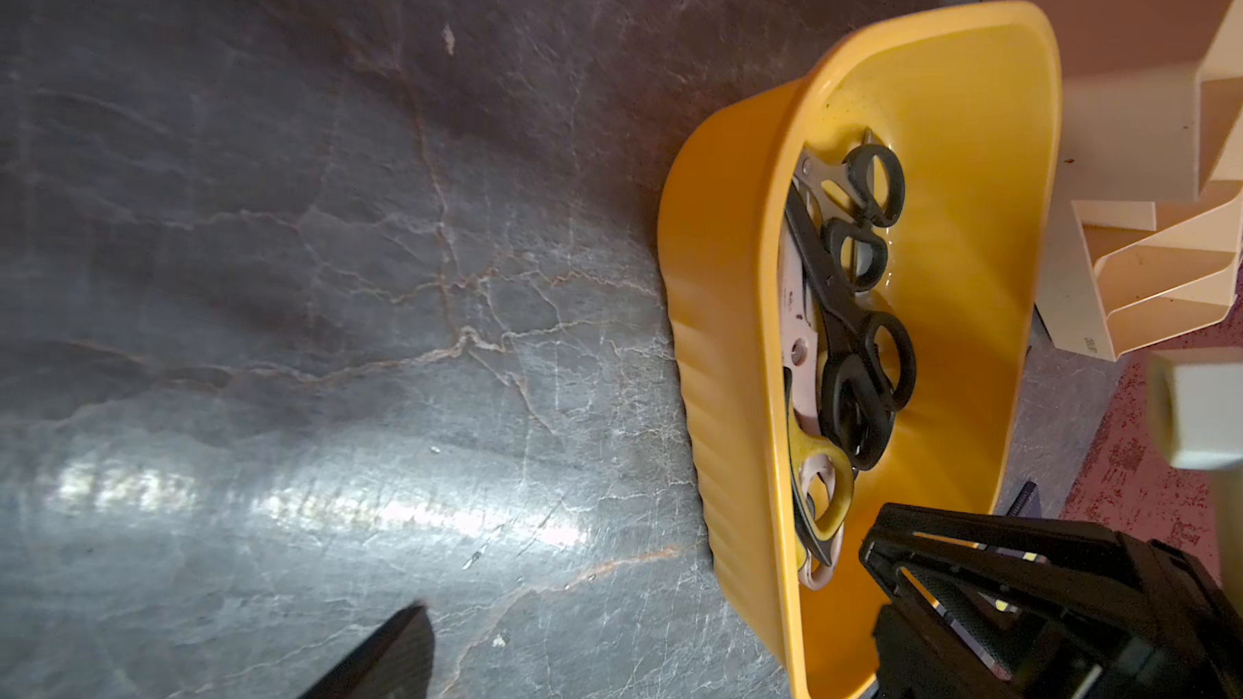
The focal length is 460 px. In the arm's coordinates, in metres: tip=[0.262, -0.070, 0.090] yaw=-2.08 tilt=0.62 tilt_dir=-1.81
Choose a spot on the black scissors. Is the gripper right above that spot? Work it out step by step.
Black scissors: at (861, 400)
Spot straight below the gripper: (522, 458)
Gap right in the picture: about 0.163 m
Gap up in the picture: about -0.010 m (measured parallel to the ground, though from here the point appears above the landing spot)
Picture right, in the arm's axes = (cos(yaw), sin(yaw)) = (cos(-2.08), sin(-2.08)) = (-0.487, -0.873)
Picture up, in the arm's axes = (-sin(yaw), cos(yaw)) = (0.873, -0.487)
Move = gap right * picture right + gap up * picture up = 0.163 * (-0.487, -0.873) + (-0.010) * (0.873, -0.487) = (-0.088, -0.137) m
Target = tip + move = (0.262, -0.070) + (-0.088, -0.137) = (0.174, -0.207) m
Distance to move = sqrt((-0.088)^2 + (-0.137)^2) = 0.163 m
Lined up (within 0.02 m)? 0.163 >= 0.02, so no
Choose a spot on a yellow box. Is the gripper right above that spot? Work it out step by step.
Yellow box: at (949, 78)
Spot straight below the gripper: (522, 458)
Gap right in the picture: about 0.162 m
Gap up in the picture: about 0.120 m
Picture right, in the arm's axes = (cos(yaw), sin(yaw)) = (cos(-2.08), sin(-2.08)) = (-0.487, -0.873)
Picture up, in the arm's axes = (-sin(yaw), cos(yaw)) = (0.873, -0.487)
Move = gap right * picture right + gap up * picture up = 0.162 * (-0.487, -0.873) + 0.120 * (0.873, -0.487) = (0.026, -0.200) m
Target = tip + move = (0.262, -0.070) + (0.026, -0.200) = (0.288, -0.270) m
Distance to move = sqrt(0.026^2 + (-0.200)^2) = 0.202 m
Lined up (within 0.02 m)? 0.202 >= 0.02, so no
